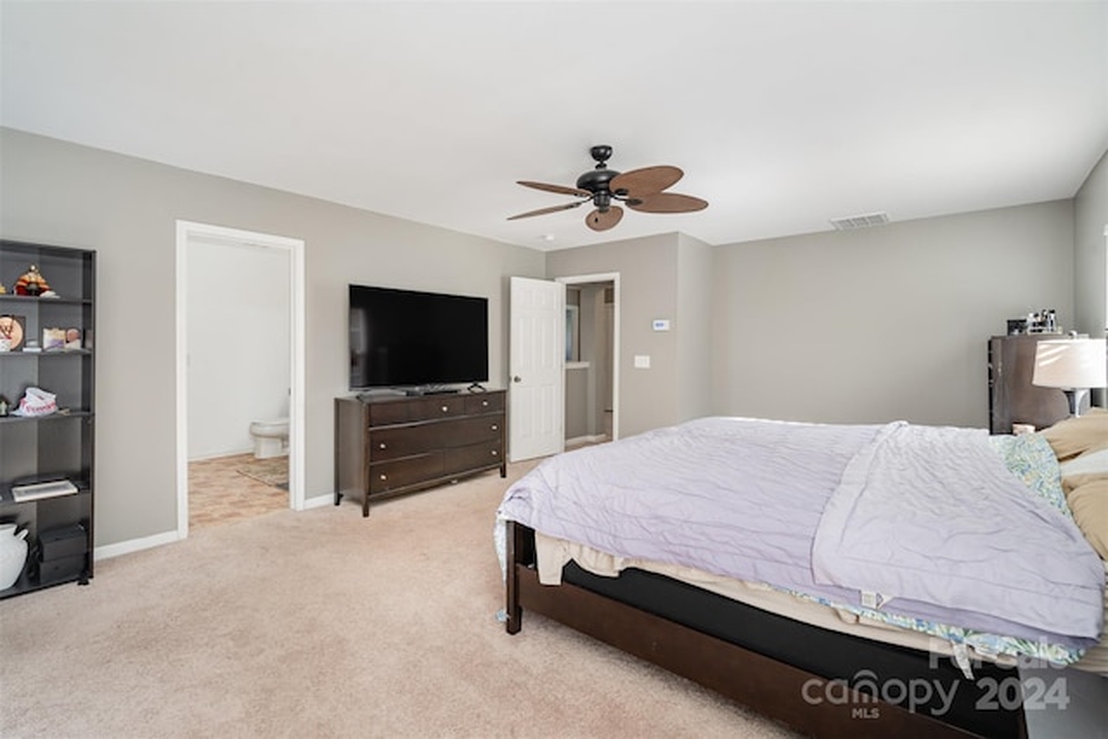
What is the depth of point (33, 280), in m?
2.73
